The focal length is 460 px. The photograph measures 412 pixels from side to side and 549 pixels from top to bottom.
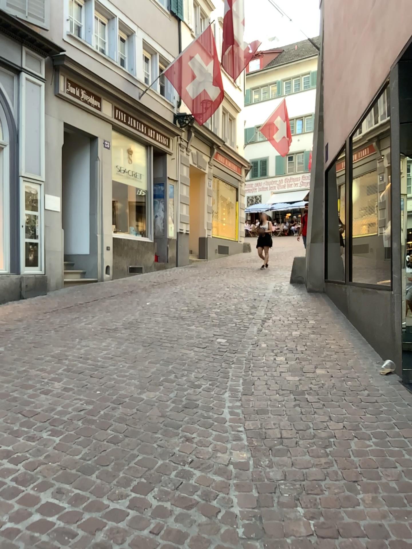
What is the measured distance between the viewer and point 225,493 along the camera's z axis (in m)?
2.11

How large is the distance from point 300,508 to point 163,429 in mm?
975

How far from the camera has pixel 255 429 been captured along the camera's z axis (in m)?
2.76

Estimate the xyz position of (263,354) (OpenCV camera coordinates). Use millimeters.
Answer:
(549, 797, 4281)

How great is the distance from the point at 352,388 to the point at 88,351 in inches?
89.5

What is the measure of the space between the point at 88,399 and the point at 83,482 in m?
1.00

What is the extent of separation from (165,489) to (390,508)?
3.28 feet

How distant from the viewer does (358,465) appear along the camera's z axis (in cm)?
233

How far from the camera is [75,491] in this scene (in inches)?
80.5

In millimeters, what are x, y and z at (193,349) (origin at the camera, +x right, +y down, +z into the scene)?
(-115, 776, 4387)

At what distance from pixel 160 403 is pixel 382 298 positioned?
2.26m

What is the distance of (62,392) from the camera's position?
3.18 m

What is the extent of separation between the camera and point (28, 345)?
4.26 metres

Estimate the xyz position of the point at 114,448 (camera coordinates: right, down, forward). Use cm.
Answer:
(-49, 96, 245)

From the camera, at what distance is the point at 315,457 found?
2.42 metres

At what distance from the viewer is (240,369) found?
386 centimetres

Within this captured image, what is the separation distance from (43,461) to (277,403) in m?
1.55

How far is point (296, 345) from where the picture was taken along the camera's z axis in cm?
452
